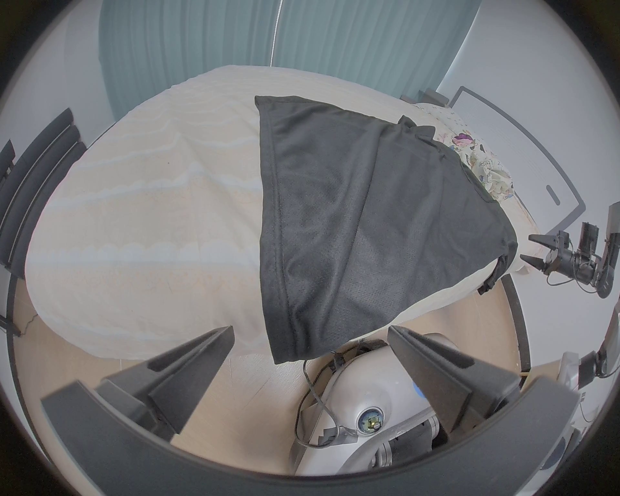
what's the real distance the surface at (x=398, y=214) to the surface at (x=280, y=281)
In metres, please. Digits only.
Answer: 0.147
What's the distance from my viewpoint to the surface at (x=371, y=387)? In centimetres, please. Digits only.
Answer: 22.0
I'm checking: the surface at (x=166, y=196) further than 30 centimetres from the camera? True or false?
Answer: False.
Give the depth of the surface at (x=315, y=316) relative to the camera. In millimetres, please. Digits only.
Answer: 116
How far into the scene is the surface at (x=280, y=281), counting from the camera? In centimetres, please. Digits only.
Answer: 11.2
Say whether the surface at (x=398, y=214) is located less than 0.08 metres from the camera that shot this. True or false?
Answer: False.
